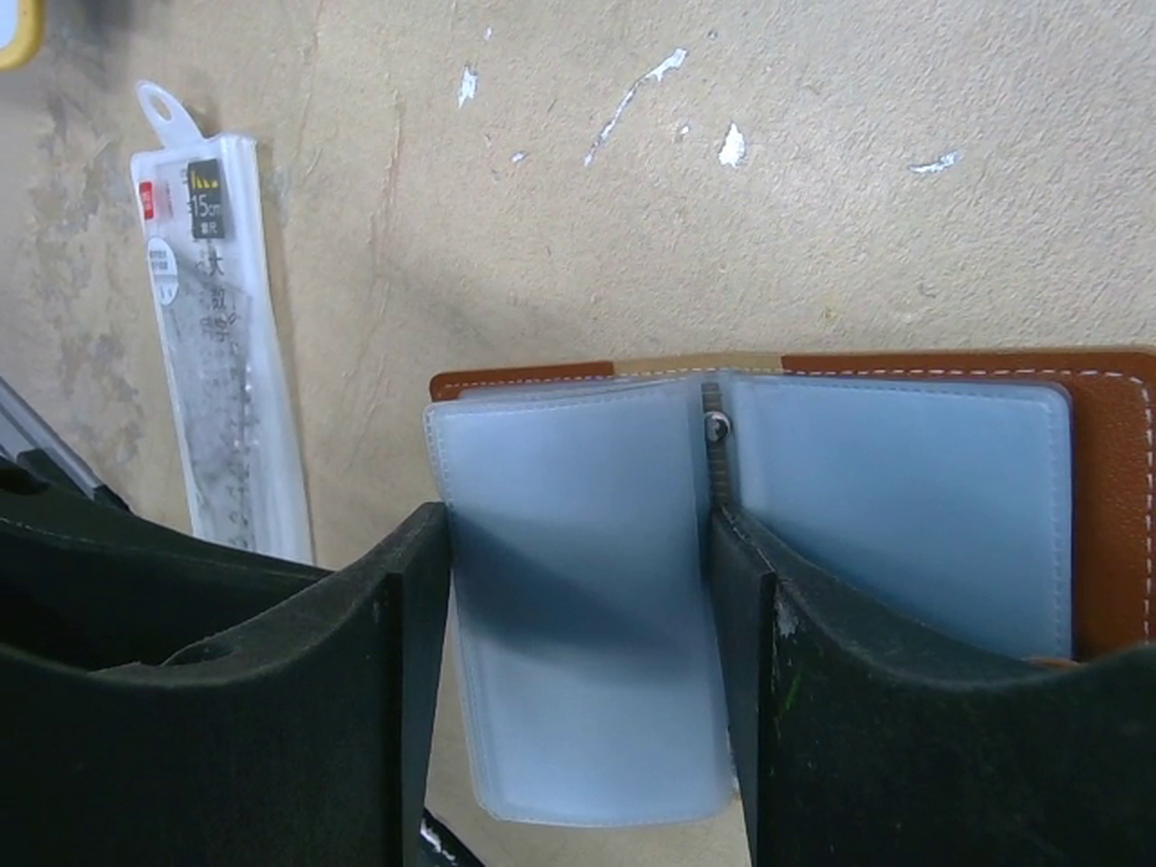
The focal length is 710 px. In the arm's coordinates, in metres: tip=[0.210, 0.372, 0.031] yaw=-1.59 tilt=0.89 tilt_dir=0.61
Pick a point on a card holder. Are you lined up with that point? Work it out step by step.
Card holder: at (575, 495)
Going straight down, the gripper lands at: (584, 518)
Gap right in the picture: about 0.005 m
Gap up in the picture: about 0.008 m
Picture right, in the arm's axes = (cos(yaw), sin(yaw)) = (cos(-1.59), sin(-1.59)) = (-0.019, -1.000)
Picture up, in the arm's axes = (-sin(yaw), cos(yaw)) = (1.000, -0.019)
Move = gap right * picture right + gap up * picture up = 0.005 * (-0.019, -1.000) + 0.008 * (1.000, -0.019) = (0.008, -0.005) m
Goal = tip + move = (0.210, 0.372) + (0.008, -0.005) = (0.218, 0.367) m
Length of the move = sqrt(0.008^2 + (-0.005)^2) = 0.009 m
Lined up (within 0.02 m)? 0.009 < 0.02, so yes
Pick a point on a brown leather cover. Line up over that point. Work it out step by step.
Brown leather cover: at (1109, 383)
Going straight down, the gripper lands at: (584, 518)
Gap right in the picture: about 0.086 m
Gap up in the picture: about 0.033 m
Picture right, in the arm's axes = (cos(yaw), sin(yaw)) = (cos(-1.59), sin(-1.59)) = (-0.019, -1.000)
Picture up, in the arm's axes = (-sin(yaw), cos(yaw)) = (1.000, -0.019)
Move = gap right * picture right + gap up * picture up = 0.086 * (-0.019, -1.000) + 0.033 * (1.000, -0.019) = (0.031, -0.087) m
Goal = tip + move = (0.210, 0.372) + (0.031, -0.087) = (0.241, 0.285) m
Length of the move = sqrt(0.031^2 + (-0.087)^2) = 0.092 m
Lined up already (within 0.02 m)? 0.092 >= 0.02, so no
